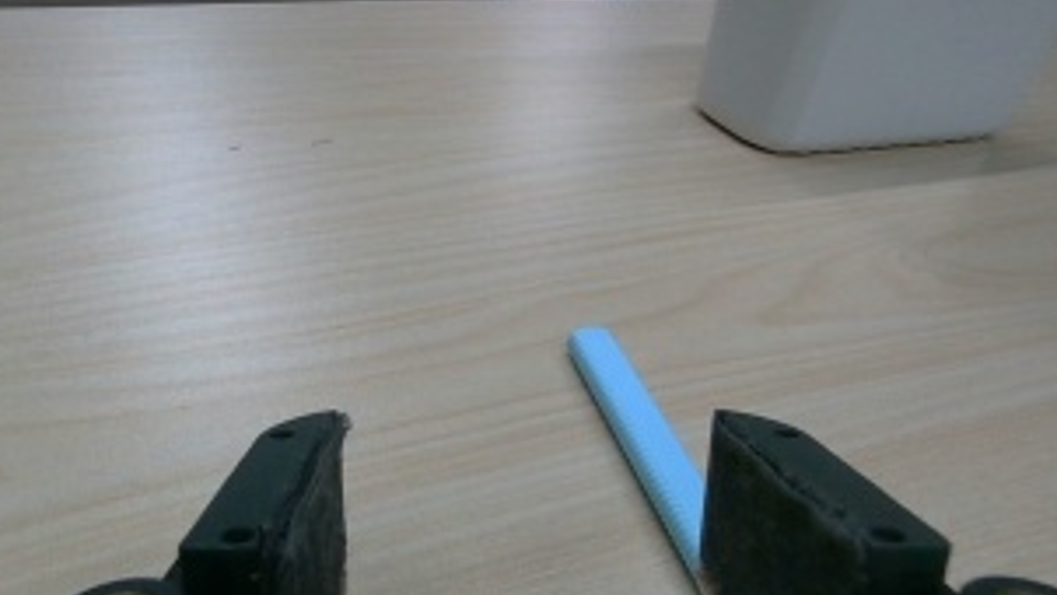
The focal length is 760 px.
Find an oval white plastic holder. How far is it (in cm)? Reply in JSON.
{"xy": [838, 71], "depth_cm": 29.2}
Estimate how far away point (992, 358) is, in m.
0.219
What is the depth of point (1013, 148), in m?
0.352
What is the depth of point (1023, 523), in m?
0.171
